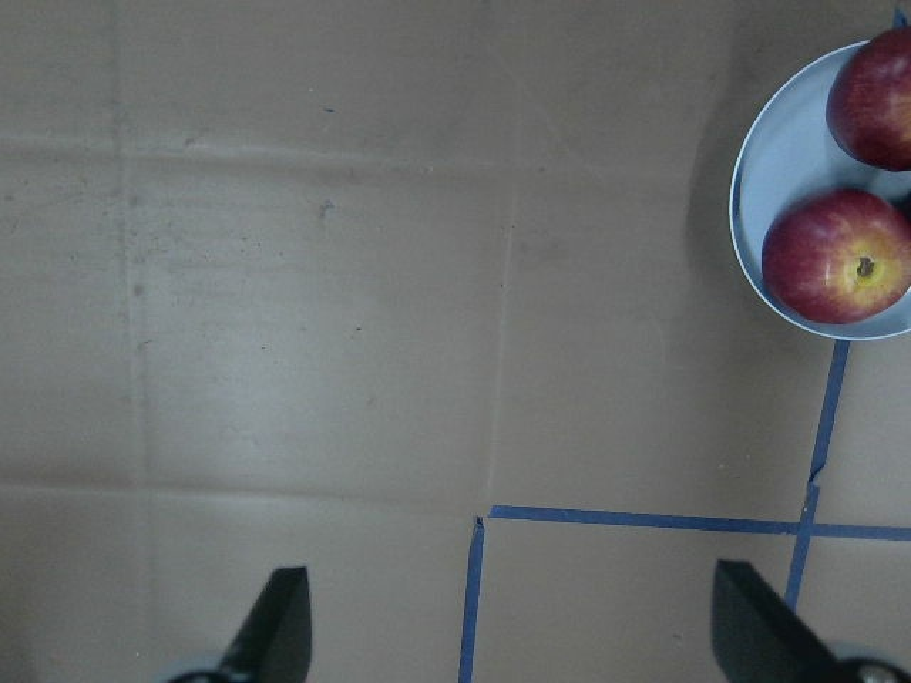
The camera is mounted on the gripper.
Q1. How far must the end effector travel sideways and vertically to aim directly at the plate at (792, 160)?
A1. Right 198 mm, then up 149 mm.

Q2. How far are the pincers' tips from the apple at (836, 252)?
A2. 302 mm.

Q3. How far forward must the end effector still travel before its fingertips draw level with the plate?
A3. 270 mm.

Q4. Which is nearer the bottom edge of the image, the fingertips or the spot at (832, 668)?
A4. The spot at (832, 668).

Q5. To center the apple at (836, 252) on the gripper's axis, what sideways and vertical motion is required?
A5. Right 196 mm, then up 88 mm.

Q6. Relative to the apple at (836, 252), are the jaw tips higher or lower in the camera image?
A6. Lower.

